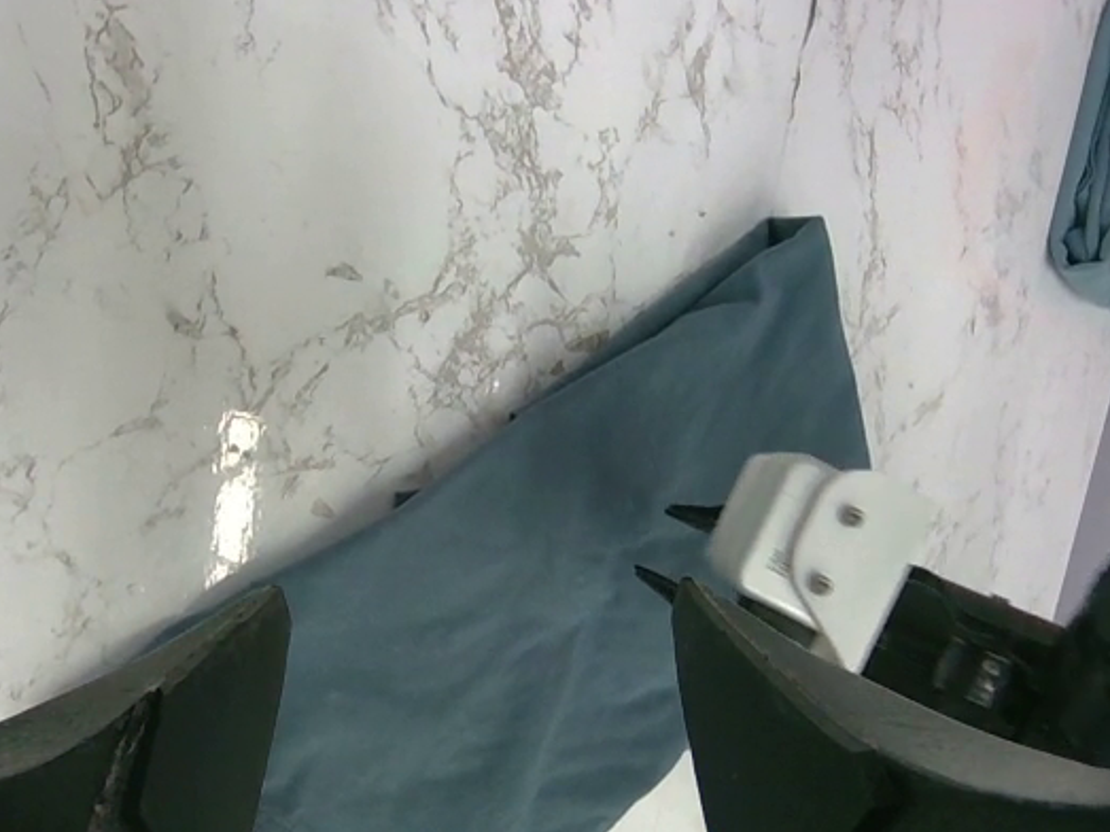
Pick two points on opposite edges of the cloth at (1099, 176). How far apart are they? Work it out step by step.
Actual size ≈ 19.5 cm
Endpoints: (1099, 28), (1099, 304)
Apparent size = 304 − 28 = 276 px
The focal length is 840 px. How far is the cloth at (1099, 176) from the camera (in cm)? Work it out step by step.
Distance from the camera = focal length × actual size ÷ apparent size = 840 × 19.5 ÷ 276 = 59.3 cm
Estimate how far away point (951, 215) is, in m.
0.536
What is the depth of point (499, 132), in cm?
33.8
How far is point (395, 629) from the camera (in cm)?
34.7
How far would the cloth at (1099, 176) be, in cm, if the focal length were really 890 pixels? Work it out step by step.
Distance from the camera = focal length × actual size ÷ apparent size = 890 × 19.5 ÷ 276 = 62.9 cm
